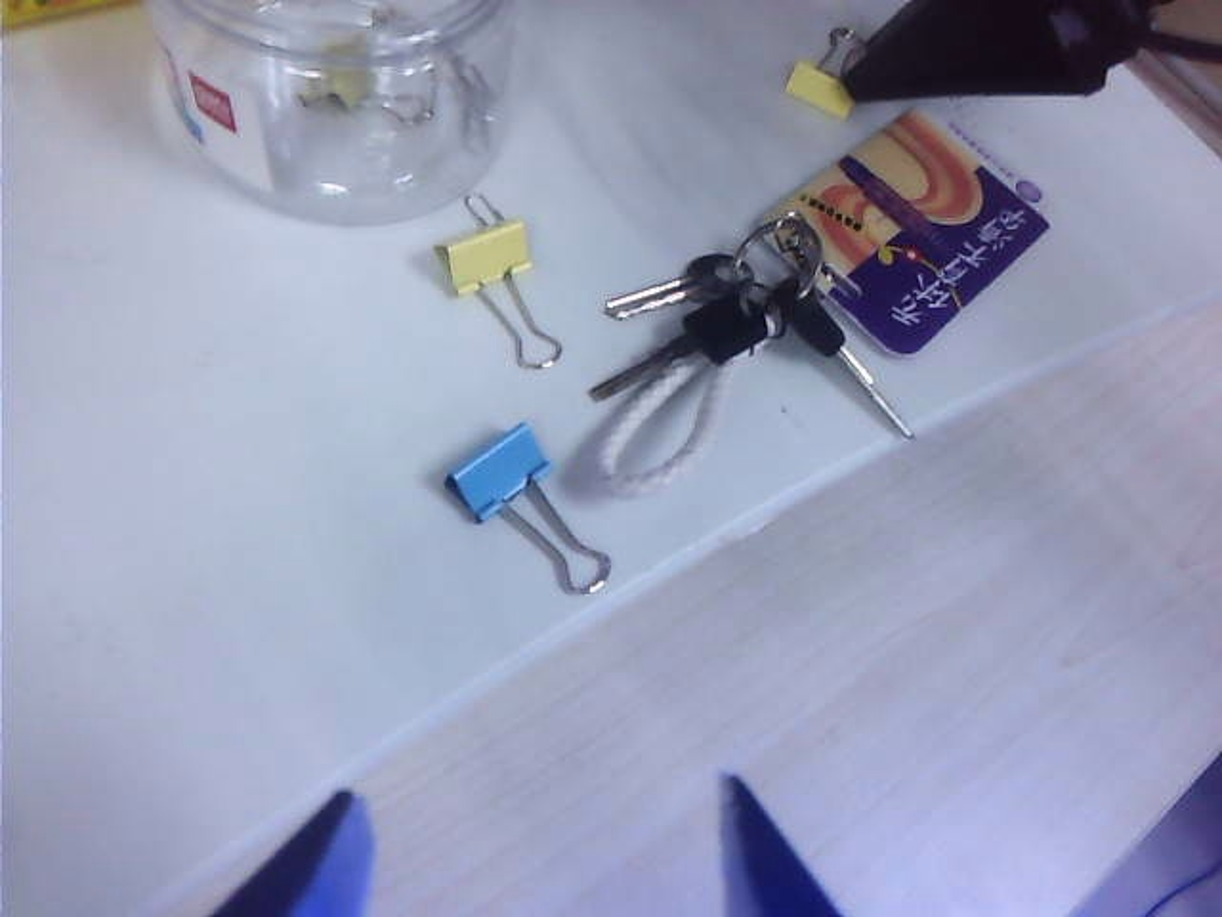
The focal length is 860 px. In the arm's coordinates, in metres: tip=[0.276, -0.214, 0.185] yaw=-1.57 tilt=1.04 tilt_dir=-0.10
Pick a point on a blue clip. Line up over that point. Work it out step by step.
Blue clip: pixel (506, 469)
Where the gripper would land: (474, 904)
Offset right in the picture ≈ -0.006 m (measured in the arm's xy plane; from this camera angle, the point appears right of the landing spot)
Offset up in the picture ≈ 0.098 m
Picture right, in the arm's axes = (cos(yaw), sin(yaw)) = (cos(-1.57), sin(-1.57)) = (0.001, -1.000)
Picture up, in the arm's axes = (-sin(yaw), cos(yaw)) = (1.000, 0.001)
Move = offset right · picture right + offset up · picture up = -0.006 · (0.001, -1.000) + 0.098 · (1.000, 0.001) = (0.098, 0.006) m
Target = tip + move = (0.276, -0.214) + (0.098, 0.006) = (0.374, -0.208) m
Length of the move = √(0.098² + 0.006²) = 0.098 m
Lined up before moving (within 0.02 m)? 0.098 ≥ 0.02, so no
